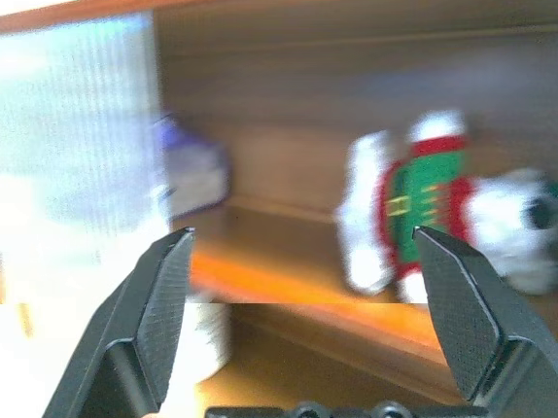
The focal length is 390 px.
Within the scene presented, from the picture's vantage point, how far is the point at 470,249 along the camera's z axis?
9.4 cm

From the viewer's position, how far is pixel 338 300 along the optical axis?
14.38 inches

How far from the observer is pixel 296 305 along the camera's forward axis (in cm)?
40.7

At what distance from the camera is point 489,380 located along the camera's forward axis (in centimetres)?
7.6

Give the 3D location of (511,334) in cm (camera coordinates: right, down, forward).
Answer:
(4.3, 2.3, 7.0)

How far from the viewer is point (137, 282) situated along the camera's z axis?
82 mm

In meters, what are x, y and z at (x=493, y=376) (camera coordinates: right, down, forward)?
(0.043, 0.033, 0.075)

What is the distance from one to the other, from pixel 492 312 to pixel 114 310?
0.07m

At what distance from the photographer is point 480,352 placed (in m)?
0.08

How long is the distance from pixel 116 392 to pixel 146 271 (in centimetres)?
2.6

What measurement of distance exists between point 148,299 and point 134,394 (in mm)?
19

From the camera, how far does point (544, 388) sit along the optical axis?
0.219ft

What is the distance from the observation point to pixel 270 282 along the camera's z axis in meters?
0.43

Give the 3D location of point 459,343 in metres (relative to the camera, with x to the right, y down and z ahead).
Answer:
(0.041, 0.031, 0.086)

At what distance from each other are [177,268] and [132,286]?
0.01 meters

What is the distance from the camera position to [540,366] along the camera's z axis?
0.222 ft
